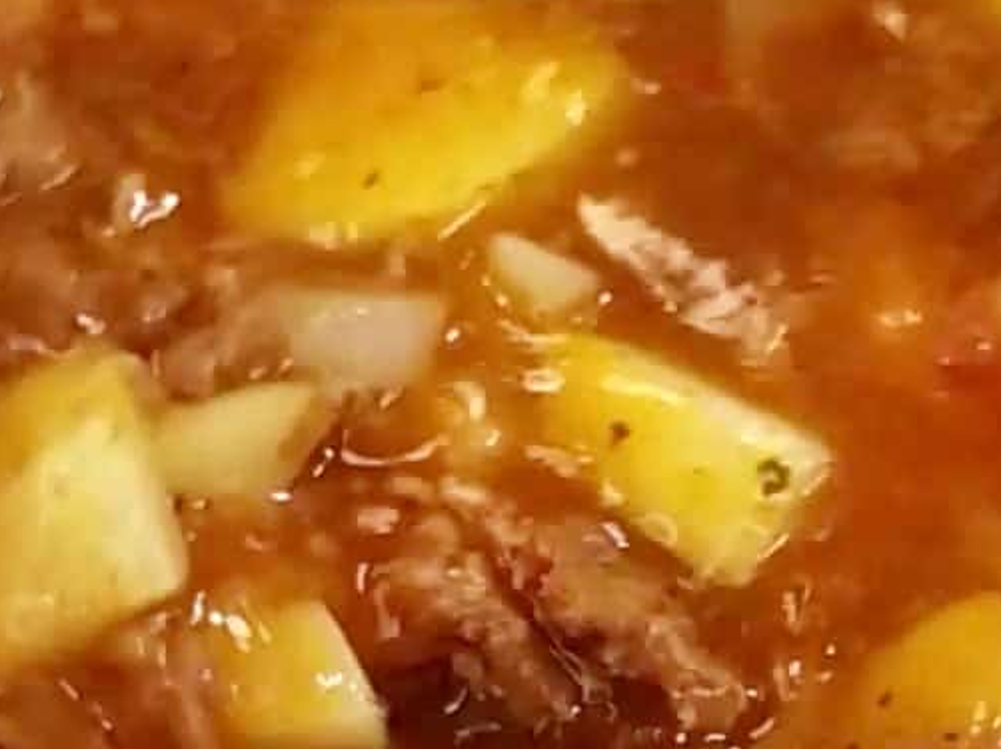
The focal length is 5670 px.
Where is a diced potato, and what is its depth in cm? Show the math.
Location: (418, 112)
Edge pixels: (226, 184), (610, 46)
Size in pixels = √((610 - 226)² + (184 - 46)²) = 408 px
Physical size ≈ 4.1 cm
Depth = focal length × physical size / size in pixels = 5670 × 4.1 / 408 = 57.0 cm
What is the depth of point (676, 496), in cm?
54.0
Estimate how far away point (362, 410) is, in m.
0.545
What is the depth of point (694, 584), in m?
0.534
